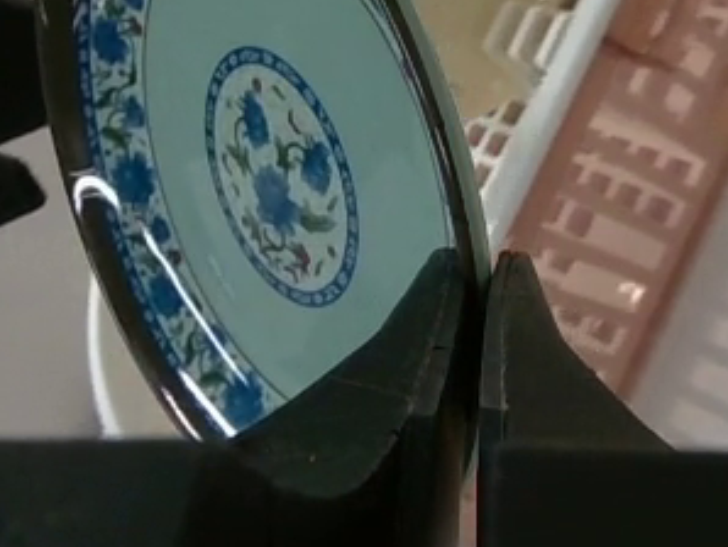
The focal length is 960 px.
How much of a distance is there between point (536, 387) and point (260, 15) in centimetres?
10.8

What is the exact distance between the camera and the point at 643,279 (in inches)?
17.42

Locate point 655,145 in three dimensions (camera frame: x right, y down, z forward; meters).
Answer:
(0.127, -0.055, 0.404)

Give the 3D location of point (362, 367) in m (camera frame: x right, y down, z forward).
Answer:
(0.000, 0.009, 0.098)

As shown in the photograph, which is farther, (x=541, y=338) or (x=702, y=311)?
(x=702, y=311)

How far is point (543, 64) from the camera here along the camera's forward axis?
0.52m

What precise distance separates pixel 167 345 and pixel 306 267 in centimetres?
5.8

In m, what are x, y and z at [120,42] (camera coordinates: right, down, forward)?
(-0.053, -0.051, 0.218)

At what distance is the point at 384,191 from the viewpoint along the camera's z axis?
162mm

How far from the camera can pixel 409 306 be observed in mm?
117

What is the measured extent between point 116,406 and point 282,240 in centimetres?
35.0

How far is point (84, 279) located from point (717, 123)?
573 mm

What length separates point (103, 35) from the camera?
8.67 inches

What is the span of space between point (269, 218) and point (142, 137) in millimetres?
47

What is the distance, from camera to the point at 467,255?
0.434 feet

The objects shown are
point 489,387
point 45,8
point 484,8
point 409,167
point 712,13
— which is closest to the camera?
point 489,387

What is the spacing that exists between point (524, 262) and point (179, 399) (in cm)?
12.4

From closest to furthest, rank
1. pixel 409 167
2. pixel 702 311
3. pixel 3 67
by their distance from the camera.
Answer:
pixel 409 167 < pixel 3 67 < pixel 702 311

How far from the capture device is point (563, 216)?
0.38 metres

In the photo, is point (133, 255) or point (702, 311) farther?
point (702, 311)

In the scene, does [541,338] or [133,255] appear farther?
[133,255]

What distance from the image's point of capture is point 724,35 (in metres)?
0.41

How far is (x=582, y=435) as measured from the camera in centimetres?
7.9
